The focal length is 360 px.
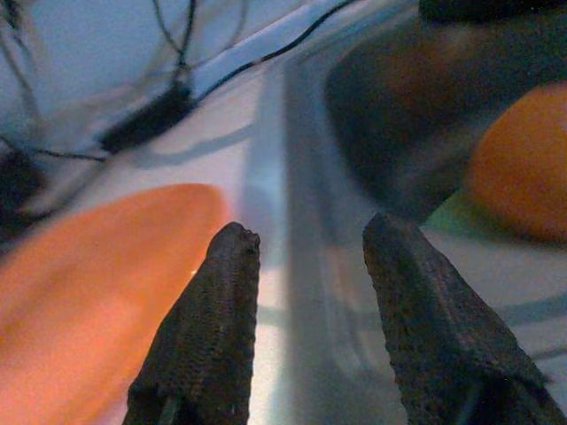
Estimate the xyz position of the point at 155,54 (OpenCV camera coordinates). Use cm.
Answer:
(-16.8, -20.8, 45.5)

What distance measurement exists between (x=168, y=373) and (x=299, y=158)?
185mm

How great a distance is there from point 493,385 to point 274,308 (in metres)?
0.099

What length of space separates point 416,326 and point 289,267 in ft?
0.306

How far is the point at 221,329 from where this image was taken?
0.207 feet

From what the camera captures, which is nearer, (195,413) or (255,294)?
(195,413)

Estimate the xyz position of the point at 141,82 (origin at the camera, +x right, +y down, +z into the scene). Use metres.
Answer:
(-0.195, -0.179, 0.476)

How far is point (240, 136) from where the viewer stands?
311 millimetres

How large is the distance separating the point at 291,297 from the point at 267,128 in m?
0.184

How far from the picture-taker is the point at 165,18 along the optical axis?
42.9 centimetres

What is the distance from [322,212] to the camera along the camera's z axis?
0.582 ft

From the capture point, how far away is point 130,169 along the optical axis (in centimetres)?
39.6

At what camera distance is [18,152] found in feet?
1.677

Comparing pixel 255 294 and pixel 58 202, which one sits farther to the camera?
pixel 58 202

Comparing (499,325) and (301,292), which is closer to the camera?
(499,325)

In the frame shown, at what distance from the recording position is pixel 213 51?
0.468 meters

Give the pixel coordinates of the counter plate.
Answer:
[89, 283]

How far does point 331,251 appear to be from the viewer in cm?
15.3
